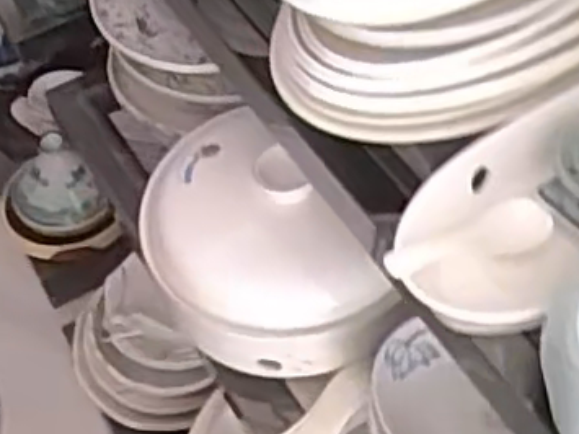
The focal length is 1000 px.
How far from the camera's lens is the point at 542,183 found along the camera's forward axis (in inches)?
26.95

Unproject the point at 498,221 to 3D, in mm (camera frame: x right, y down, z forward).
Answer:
(144, 2, 684)

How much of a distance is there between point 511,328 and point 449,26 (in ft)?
0.66

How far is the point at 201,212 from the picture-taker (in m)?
1.01

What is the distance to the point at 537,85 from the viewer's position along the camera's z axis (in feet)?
2.27

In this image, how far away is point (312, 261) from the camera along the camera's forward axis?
0.96 meters

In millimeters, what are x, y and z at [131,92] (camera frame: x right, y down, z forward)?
(-186, -149, 1191)

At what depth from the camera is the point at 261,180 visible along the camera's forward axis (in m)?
0.98

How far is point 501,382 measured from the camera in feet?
2.15

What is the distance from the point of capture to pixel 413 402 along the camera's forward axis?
0.92 metres

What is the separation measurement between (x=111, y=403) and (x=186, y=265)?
570 mm

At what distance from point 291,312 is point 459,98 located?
13.39 inches

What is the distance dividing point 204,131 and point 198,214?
12.4cm

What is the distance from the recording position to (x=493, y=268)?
0.65 meters

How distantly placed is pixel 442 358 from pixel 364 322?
0.08m

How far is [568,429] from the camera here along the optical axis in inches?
21.54

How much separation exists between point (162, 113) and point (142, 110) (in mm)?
30

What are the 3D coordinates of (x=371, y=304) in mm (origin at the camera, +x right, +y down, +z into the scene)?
(76, 79, 928)
